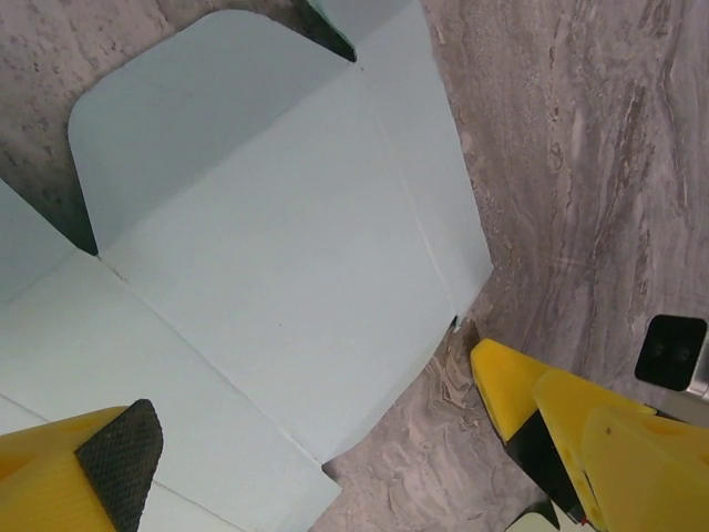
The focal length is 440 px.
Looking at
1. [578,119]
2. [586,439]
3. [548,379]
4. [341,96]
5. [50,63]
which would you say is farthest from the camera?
[578,119]

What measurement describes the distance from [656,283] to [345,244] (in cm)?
46.5

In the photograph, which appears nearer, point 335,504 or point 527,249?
point 335,504

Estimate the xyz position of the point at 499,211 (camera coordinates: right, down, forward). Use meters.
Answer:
(0.084, -0.033, 0.261)

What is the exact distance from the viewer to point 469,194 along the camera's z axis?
23.0cm

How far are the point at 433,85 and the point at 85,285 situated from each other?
150 millimetres

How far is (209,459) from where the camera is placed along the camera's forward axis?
0.176m

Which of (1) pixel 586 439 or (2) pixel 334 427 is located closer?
(1) pixel 586 439

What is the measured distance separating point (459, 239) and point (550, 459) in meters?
0.144

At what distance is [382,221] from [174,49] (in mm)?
102

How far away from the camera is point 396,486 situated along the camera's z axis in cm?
28.3

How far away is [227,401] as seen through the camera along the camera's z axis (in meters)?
0.172

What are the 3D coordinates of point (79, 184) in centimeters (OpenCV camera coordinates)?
(-8.3, -2.4, 12.7)

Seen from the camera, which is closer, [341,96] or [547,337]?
[341,96]

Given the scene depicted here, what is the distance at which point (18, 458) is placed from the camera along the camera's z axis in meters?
0.071

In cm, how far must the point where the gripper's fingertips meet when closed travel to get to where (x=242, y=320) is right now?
8.6

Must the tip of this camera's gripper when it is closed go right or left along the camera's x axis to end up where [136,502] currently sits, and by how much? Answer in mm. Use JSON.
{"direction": "left", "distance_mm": 46}

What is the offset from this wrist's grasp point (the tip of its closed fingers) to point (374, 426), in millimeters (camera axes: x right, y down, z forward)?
(7, 57, 157)

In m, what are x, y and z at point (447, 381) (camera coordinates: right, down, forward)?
(0.057, 0.075, 0.283)

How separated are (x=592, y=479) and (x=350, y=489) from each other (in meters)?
0.193

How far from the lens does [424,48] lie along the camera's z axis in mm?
174

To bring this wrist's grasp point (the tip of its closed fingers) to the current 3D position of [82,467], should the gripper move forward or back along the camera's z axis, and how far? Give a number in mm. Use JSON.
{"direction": "back", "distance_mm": 22}

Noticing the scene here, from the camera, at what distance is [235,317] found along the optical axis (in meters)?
0.162

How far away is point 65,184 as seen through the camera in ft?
0.410

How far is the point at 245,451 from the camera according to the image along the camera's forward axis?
18.6 centimetres

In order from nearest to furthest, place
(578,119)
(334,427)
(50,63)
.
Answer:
(50,63) → (334,427) → (578,119)
